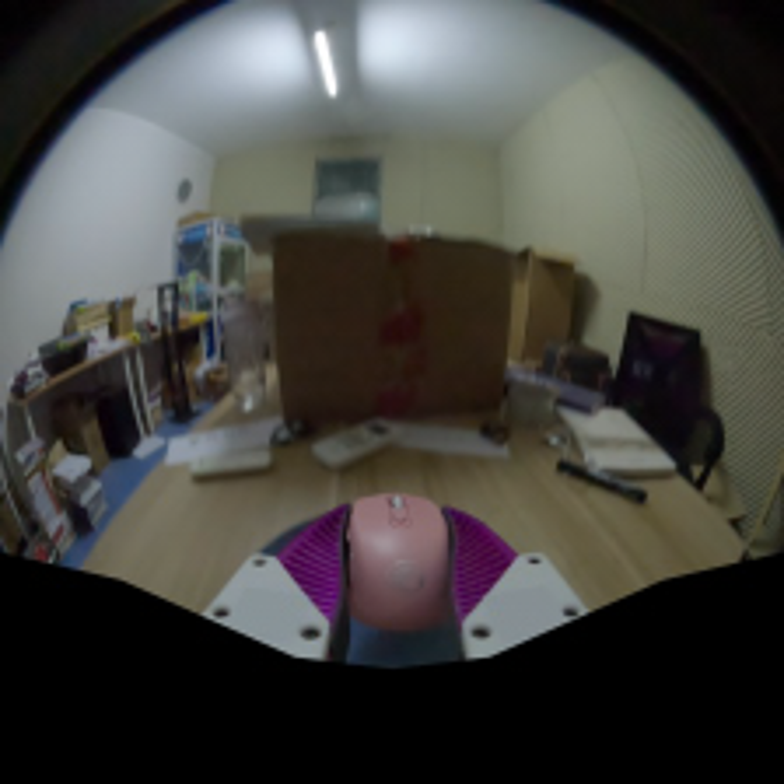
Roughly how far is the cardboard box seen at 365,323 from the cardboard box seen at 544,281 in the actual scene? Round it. 76 in
